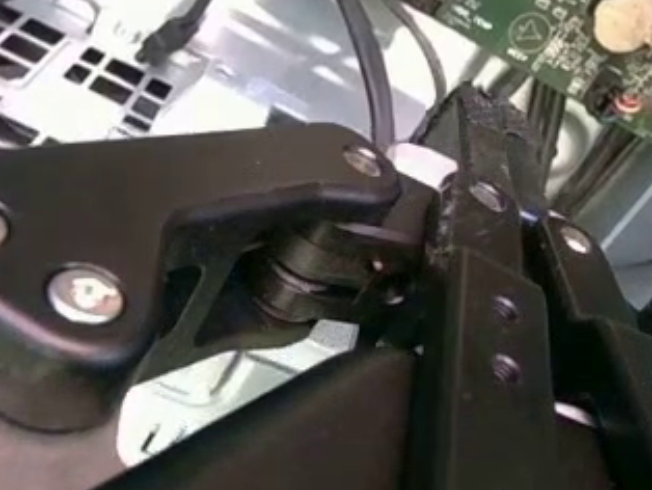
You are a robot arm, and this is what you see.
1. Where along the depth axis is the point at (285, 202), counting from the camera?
99 mm
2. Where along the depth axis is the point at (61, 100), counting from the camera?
235 mm
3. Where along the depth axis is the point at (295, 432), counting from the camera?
73 mm
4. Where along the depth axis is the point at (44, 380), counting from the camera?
68 mm
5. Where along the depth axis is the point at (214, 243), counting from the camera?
94 mm
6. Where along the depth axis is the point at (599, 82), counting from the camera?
246 mm
